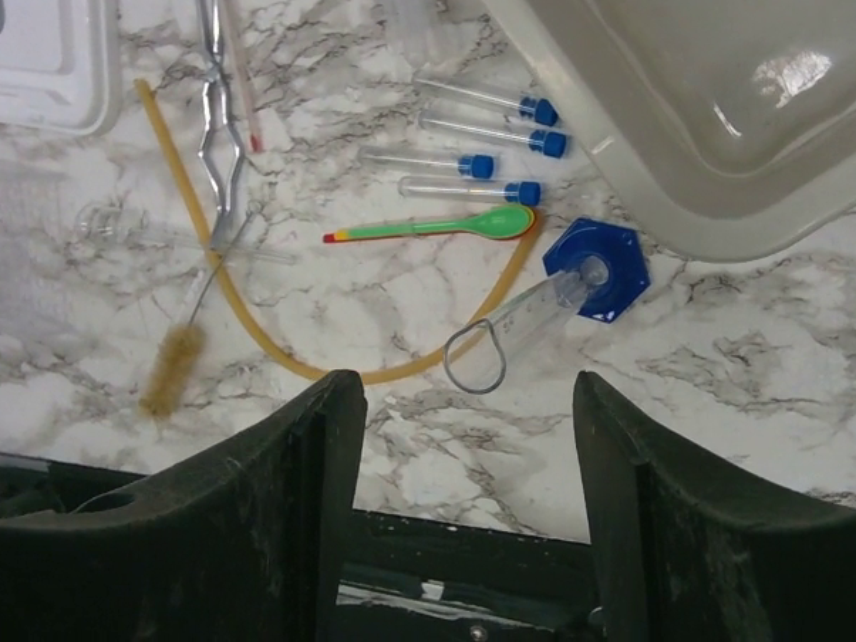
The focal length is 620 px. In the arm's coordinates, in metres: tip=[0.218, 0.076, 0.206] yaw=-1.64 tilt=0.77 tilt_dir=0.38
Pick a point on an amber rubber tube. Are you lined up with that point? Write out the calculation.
Amber rubber tube: pixel (394, 372)
Going straight down, the gripper lands at: (622, 273)
Error right in the image ≈ -0.143 m
Error up in the image ≈ -0.071 m
Image right, in the arm's axes = (cos(yaw), sin(yaw)) = (cos(-1.64), sin(-1.64)) = (-0.069, -0.998)
Image up, in the arm's axes = (-sin(yaw), cos(yaw)) = (0.998, -0.069)
Move = error right × image right + error up × image up = -0.143 × (-0.069, -0.998) + (-0.071) × (0.998, -0.069) = (-0.061, 0.148) m
New position = tip + move = (0.218, 0.076) + (-0.061, 0.148) = (0.157, 0.224) m
Length of the move = √((-0.061)² + 0.148²) = 0.160 m
Lined up (within 0.02 m)? 0.160 ≥ 0.02, so no
